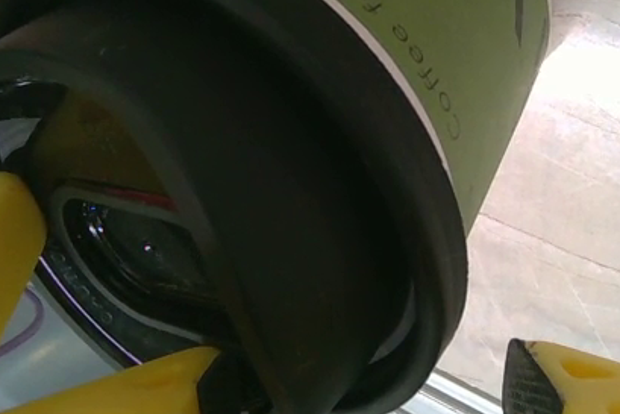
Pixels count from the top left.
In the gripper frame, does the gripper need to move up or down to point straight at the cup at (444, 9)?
up

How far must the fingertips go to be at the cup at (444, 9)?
around 5.8 centimetres

